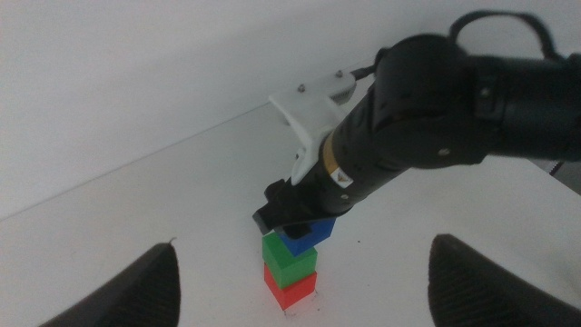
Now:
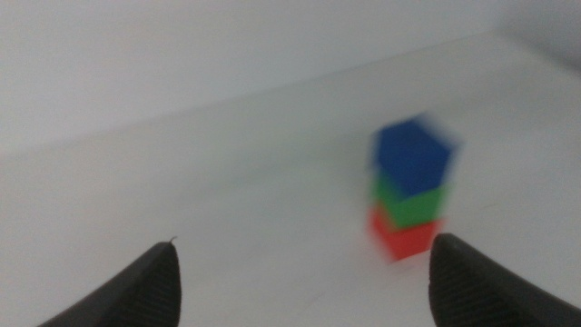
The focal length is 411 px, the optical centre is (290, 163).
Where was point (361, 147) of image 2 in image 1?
[262, 191]
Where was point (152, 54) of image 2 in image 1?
[52, 135]
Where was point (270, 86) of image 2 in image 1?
[175, 136]
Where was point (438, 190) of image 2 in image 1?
[315, 252]
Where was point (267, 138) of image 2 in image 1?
[177, 193]
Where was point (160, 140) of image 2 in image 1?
[72, 211]
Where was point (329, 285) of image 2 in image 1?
out of view
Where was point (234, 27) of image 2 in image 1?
[130, 96]
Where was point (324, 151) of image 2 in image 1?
[230, 199]
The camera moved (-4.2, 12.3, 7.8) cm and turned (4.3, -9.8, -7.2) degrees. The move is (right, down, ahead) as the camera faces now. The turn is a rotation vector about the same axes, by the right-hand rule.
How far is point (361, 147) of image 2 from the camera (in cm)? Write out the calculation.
Match in image 1: (262, 191)
Lens distortion: small
Without the rotation = (262, 191) rotated by (-4.3, 9.8, 7.2) degrees = (327, 223)
Disparity in y = 223 - 147 = 76 px
Pixels from centre = 223 - 163 = 60 px
Depth = (focal length * move down - pixels from centre * move ahead) / disparity = (411 * 12.3 - 60 * 7.8) / 76 = (5055.3 - 468) / 76 = 4587.3 / 76 = 60.4 cm
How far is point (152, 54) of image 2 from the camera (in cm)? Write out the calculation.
Match in image 1: (52, 135)
Lens distortion: small
Without the rotation = (52, 135) rotated by (-4.3, 9.8, 7.2) degrees = (142, 144)
Disparity in y = 144 - 54 = 90 px
Pixels from centre = 144 - 163 = -19 px
Depth = (focal length * move down - pixels from centre * move ahead) / disparity = (411 * 12.3 - (-19) * 7.8) / 90 = (5055.3 - (-148.2)) / 90 = 5203.5 / 90 = 57.8 cm
